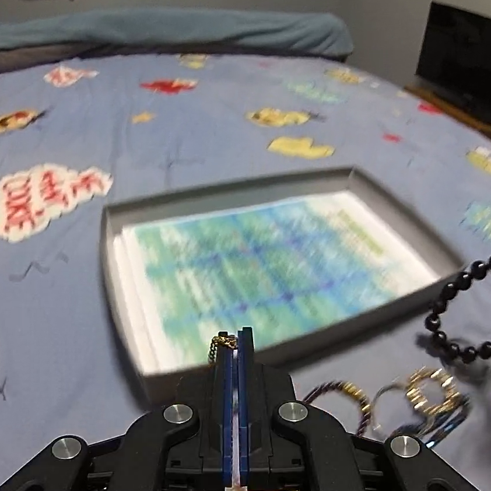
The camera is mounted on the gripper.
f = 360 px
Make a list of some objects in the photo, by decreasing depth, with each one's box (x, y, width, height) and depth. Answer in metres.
gray shallow box: [100, 167, 366, 237]; 0.311 m
gold bracelet: [405, 367, 56, 51]; 0.222 m

